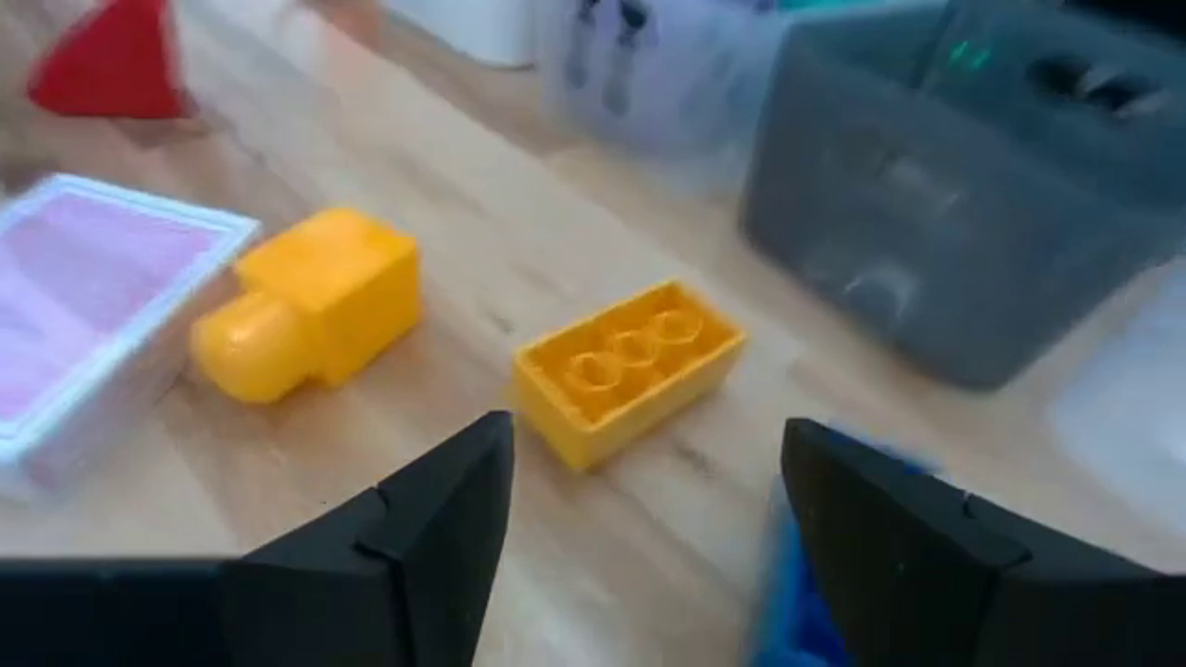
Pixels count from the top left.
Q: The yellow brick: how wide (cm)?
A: Around 3.6 cm
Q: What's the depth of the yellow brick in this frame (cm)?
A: Around 16.6 cm
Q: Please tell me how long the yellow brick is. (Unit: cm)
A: Around 6.6 cm
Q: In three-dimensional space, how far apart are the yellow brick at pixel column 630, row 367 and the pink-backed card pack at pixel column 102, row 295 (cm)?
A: Around 14.1 cm
